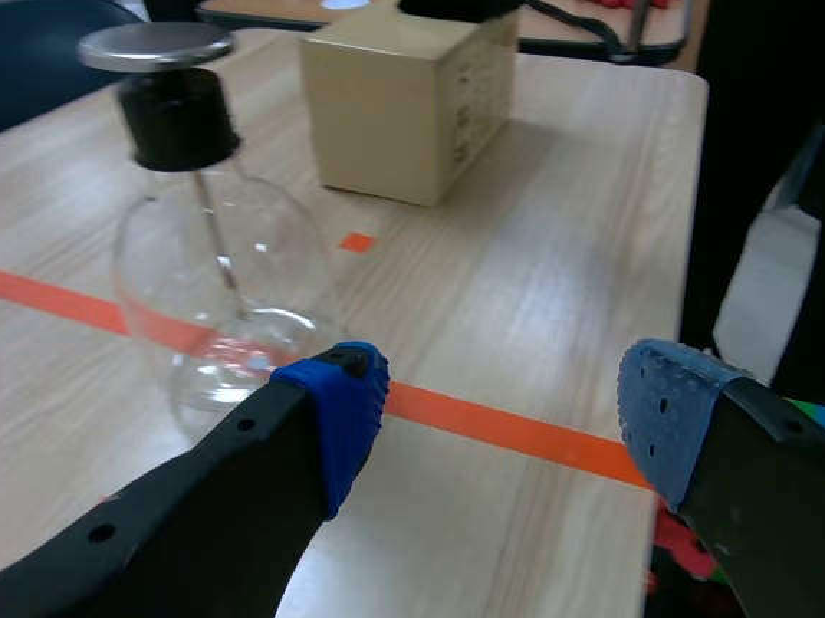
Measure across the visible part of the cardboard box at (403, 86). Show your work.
Actual span ≈ 12.2 cm
Opposite edges: (381, 196), (417, 17)
Span in the image = √((417 - 381)² + (196 - 17)²) = 183 px
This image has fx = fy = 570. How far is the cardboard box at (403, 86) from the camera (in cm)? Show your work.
Distance = focal length × actual span / span in the image = 570 × 12.2 / 183 = 38.0 cm
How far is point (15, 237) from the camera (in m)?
0.377
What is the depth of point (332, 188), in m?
0.423
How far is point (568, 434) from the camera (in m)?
0.258
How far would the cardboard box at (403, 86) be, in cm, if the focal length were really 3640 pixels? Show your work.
Distance = focal length × actual span / span in the image = 3640 × 12.2 / 183 = 242.7 cm
